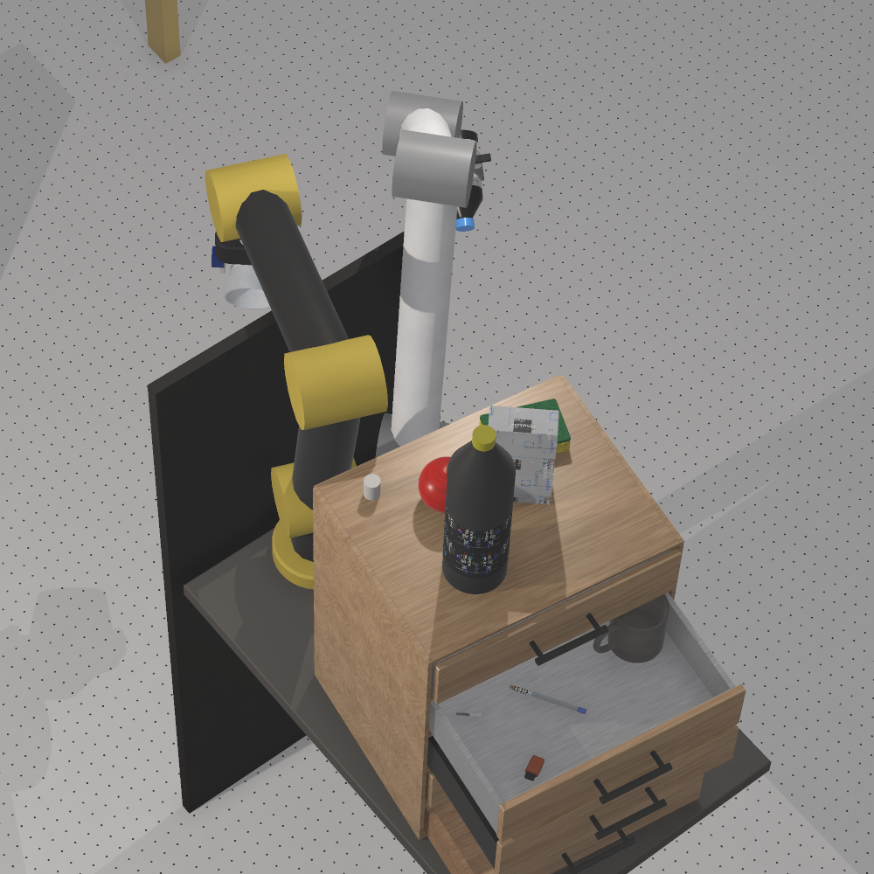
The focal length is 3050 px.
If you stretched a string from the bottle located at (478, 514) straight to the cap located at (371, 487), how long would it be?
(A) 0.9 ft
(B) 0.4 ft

A

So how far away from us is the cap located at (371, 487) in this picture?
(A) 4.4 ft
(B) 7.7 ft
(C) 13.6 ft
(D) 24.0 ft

C

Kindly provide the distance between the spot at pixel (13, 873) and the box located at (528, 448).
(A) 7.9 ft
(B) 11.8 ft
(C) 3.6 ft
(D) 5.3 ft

D

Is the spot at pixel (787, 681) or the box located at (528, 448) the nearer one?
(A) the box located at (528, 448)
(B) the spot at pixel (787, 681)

A

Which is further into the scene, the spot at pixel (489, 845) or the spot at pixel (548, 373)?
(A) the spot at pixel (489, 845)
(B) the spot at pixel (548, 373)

B

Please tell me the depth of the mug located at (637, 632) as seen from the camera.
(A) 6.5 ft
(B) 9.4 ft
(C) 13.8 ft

C

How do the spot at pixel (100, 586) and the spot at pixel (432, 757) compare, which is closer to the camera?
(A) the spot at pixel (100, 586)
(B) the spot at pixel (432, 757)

B

